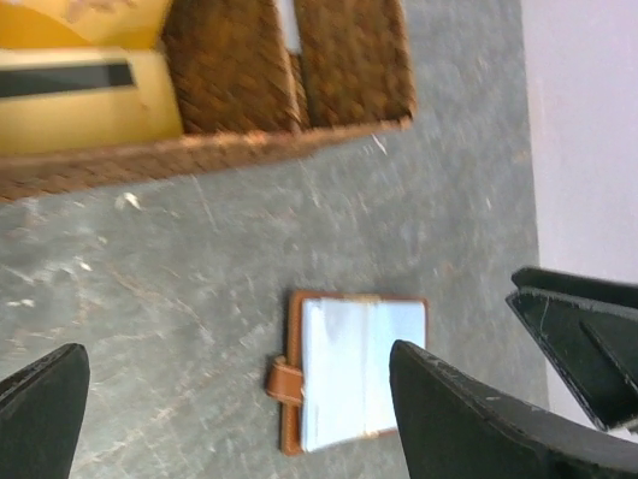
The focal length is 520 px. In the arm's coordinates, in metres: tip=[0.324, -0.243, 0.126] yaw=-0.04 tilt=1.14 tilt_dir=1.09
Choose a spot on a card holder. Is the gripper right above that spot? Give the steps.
Card holder: at (353, 372)
Spot straight below the gripper: (67, 348)
Gap right in the image ≈ 0.199 m
Gap up in the image ≈ -0.021 m
Image right, in the arm's axes = (cos(yaw), sin(yaw)) = (cos(-0.04), sin(-0.04)) = (0.999, -0.040)
Image up, in the arm's axes = (-sin(yaw), cos(yaw)) = (0.040, 0.999)
Move = gap right * image right + gap up * image up = 0.199 * (0.999, -0.040) + (-0.021) * (0.040, 0.999) = (0.198, -0.029) m
Goal = tip + move = (0.324, -0.243) + (0.198, -0.029) = (0.522, -0.272) m
Distance to move = sqrt(0.198^2 + (-0.029)^2) = 0.200 m
Lined up (within 0.02 m)? 0.200 >= 0.02, so no
